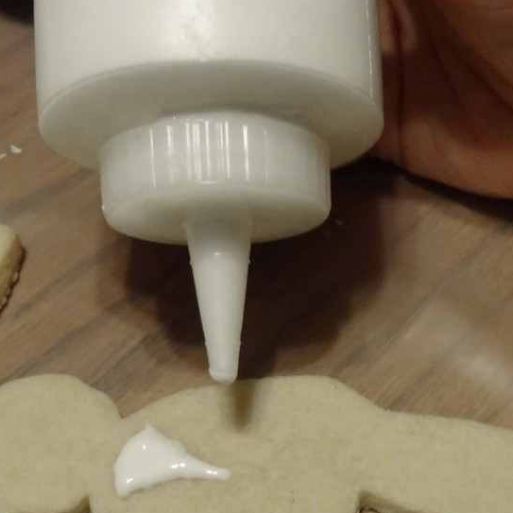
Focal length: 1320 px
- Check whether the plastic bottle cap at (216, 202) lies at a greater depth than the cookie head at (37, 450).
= No.
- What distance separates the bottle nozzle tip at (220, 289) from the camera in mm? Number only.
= 222
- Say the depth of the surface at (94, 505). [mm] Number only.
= 239
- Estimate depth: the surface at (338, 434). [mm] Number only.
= 243
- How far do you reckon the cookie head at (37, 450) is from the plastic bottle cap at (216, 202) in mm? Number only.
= 62
